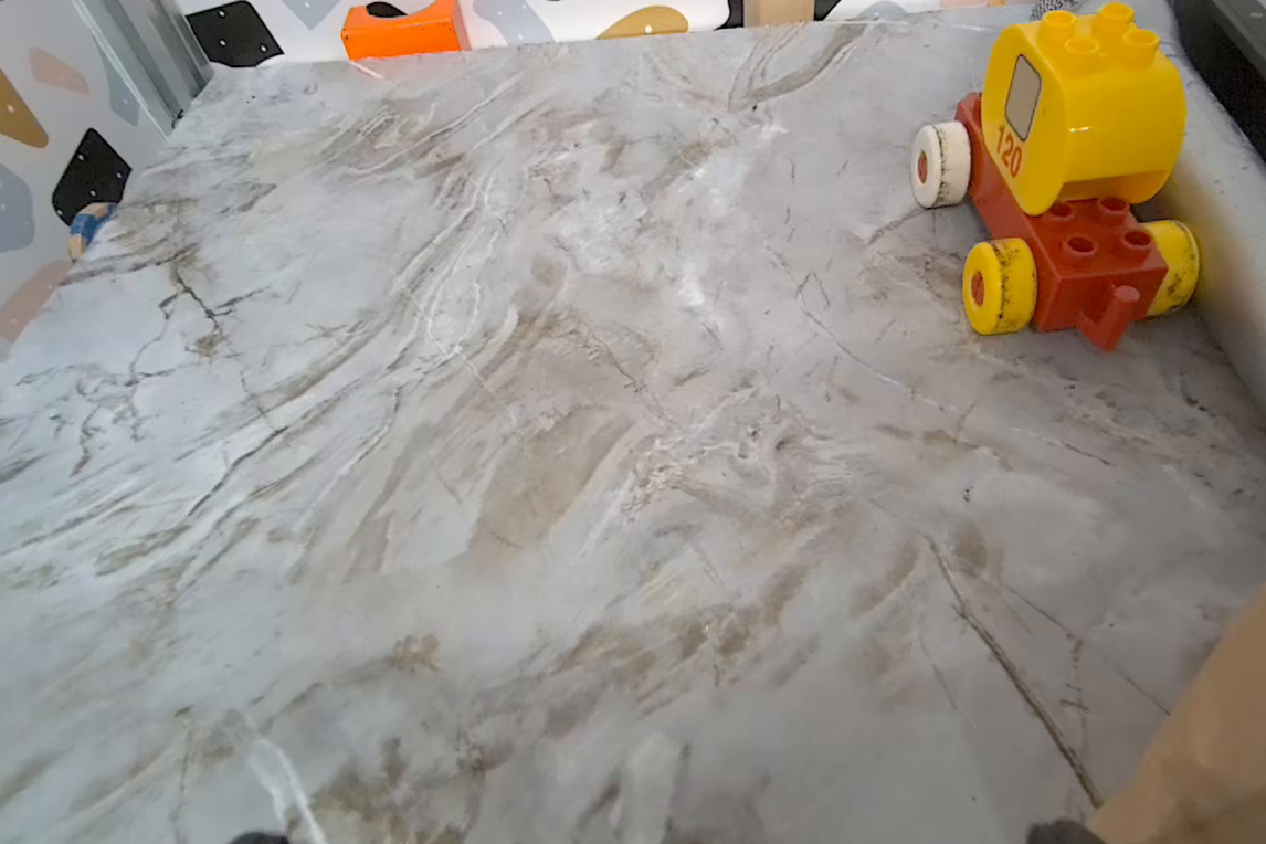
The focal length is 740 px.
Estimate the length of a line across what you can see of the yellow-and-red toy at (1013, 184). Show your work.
Real size ≈ 8.2 cm
Edge pixels: (914, 194), (1169, 171)
Size in the image = √((1169 - 914)² + (194 - 171)²) = 256 px
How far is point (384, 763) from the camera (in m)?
0.17
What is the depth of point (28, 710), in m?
0.19
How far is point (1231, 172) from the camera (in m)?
0.22
